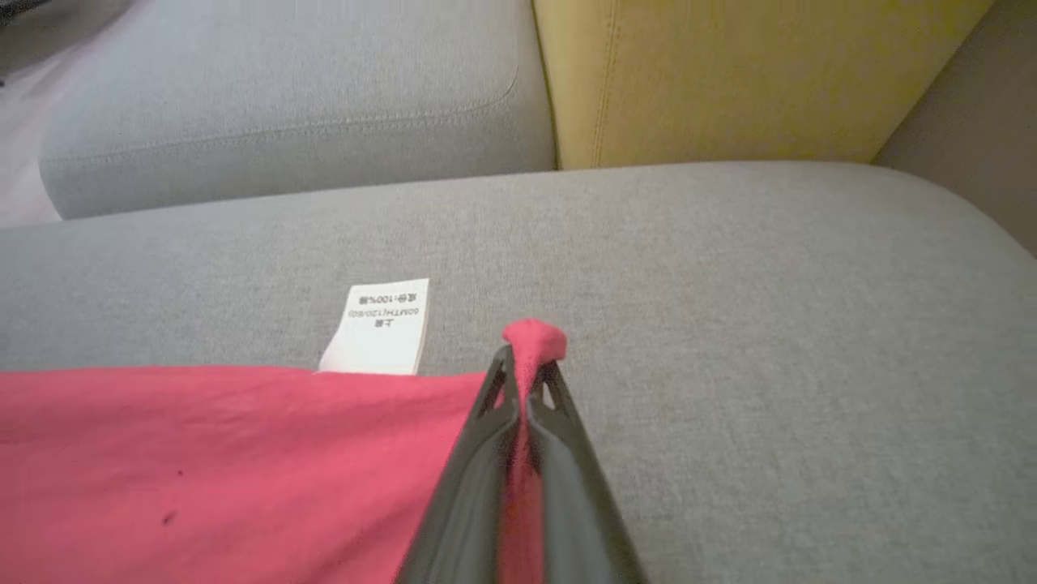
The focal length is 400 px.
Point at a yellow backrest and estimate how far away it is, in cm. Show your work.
Location: (693, 79)
Edge pixels: (549, 84), (928, 84)
Apparent size = 928 - 549 = 379 px
Physical size: about 31.6 cm
Distance = focal length * physical size / apparent size = 400 * 31.6 / 379 = 33.4 cm
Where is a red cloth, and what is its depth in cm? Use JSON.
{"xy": [192, 473], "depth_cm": 14.3}
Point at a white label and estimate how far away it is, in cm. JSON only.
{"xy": [376, 345], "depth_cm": 18.5}
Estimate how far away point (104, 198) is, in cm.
36.9
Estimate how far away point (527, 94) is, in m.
0.41
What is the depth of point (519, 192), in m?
0.26
